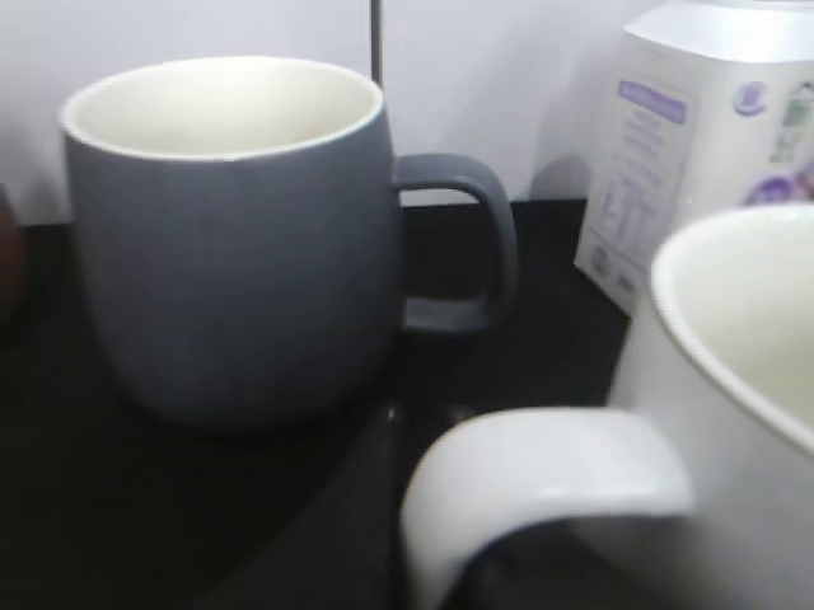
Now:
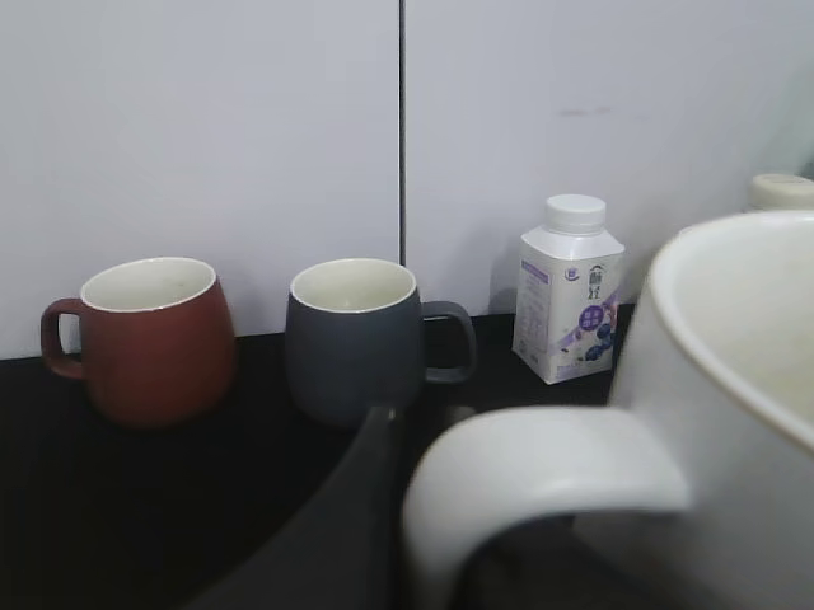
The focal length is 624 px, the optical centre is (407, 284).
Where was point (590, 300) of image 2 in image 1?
[775, 165]
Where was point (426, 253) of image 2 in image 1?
[425, 76]
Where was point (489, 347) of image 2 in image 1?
[533, 257]
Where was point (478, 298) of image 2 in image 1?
[516, 168]
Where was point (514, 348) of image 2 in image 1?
[580, 264]
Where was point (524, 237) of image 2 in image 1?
[633, 27]
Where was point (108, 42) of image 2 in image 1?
out of view
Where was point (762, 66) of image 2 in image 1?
out of view
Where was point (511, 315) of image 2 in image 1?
[577, 203]
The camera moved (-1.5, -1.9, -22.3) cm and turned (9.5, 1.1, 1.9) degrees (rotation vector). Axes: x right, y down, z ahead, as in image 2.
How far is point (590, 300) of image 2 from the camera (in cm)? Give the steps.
In image 1: (775, 165)
Lens distortion: small
Corrected for the turn = (775, 165) rotated by (-9.5, -1.1, -1.9) degrees = (750, 259)
Shift in x = 750 - 590 = 160 px
Pixels from centre = 750 - 407 = 343 px
Depth = (focal length × move right - pixels from centre × move ahead) / shift = (624 × (-1.5) - 343 × (-22.3)) / 160 = (-936 - (-7648.9)) / 160 = 6712.9 / 160 = 42.0 cm
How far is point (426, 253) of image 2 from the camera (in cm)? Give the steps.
In image 1: (425, 76)
Lens distortion: small
Corrected for the turn = (425, 76) rotated by (-9.5, -1.1, -1.9) degrees = (408, 186)
Shift in y = 186 - 253 = -67 px
Pixels from centre = 186 - 284 = -98 px
Depth = (focal length × move down - pixels from centre × move ahead) / shift = (624 × (-1.9) - (-98) × (-22.3)) / (-67) = (-1185.6 - 2185.4) / (-67) = -3371 / (-67) = 50.3 cm
